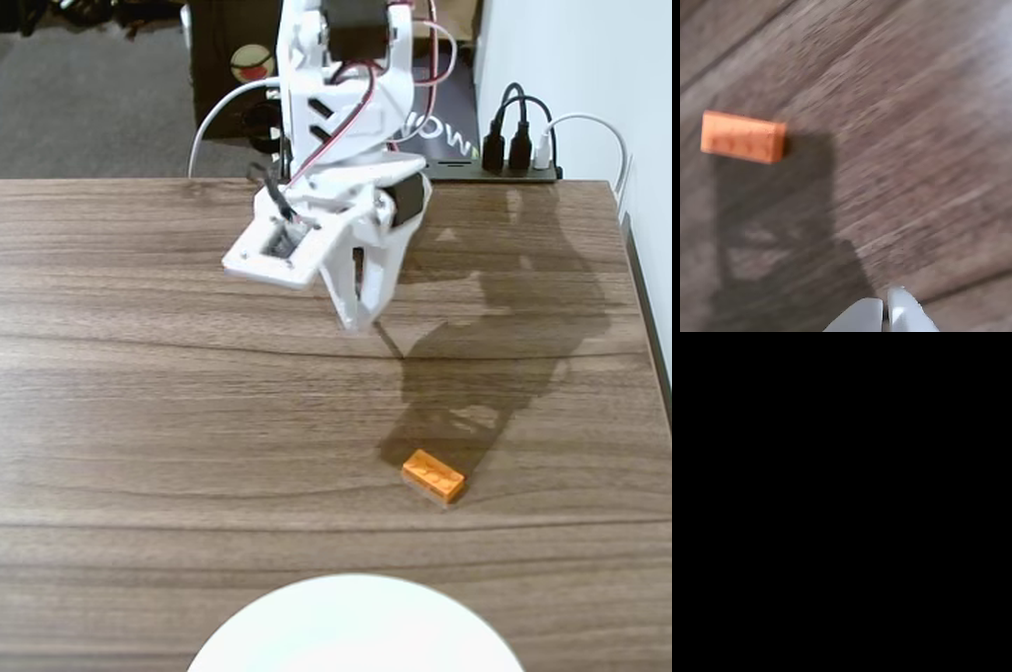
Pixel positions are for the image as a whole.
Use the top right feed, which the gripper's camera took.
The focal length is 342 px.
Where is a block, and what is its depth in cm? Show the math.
Location: (743, 135)
Endpoints: (702, 131), (785, 145)
Size in the image = sqrt((785 - 702)**2 + (145 - 131)**2) = 84 px
Real size ~ 3.8 cm
Distance from the camera = focal length * real size / size in the image = 342 * 3.8 / 84 = 15.5 cm
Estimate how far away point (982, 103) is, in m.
0.133
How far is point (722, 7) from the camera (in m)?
0.159
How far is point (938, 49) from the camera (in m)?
0.135
